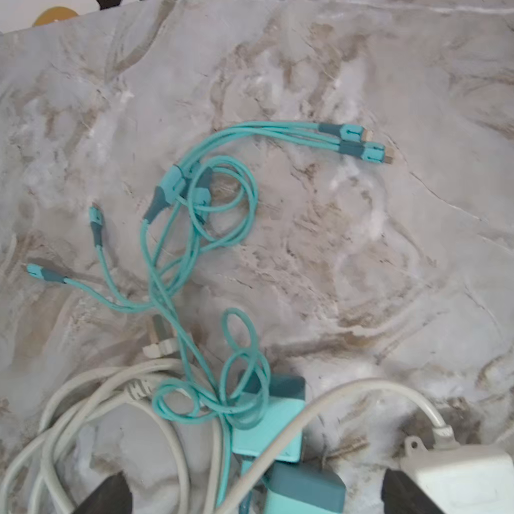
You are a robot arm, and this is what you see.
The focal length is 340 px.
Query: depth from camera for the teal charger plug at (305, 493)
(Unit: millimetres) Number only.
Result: 182
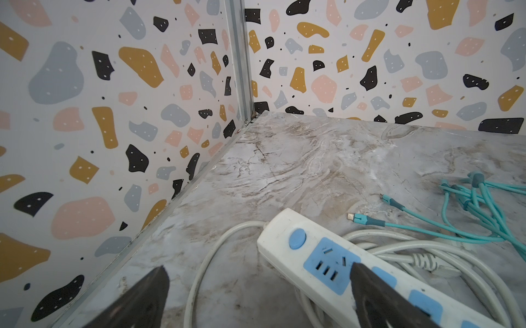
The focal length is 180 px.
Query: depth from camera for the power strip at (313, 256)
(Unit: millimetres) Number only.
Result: 156
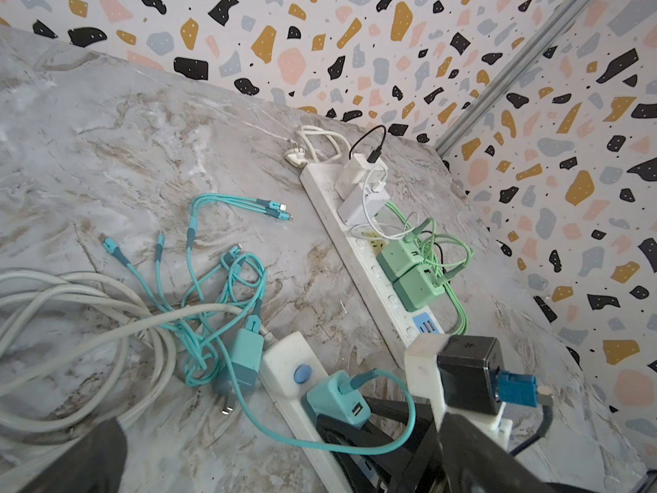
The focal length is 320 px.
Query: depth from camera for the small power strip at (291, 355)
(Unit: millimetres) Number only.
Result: 301
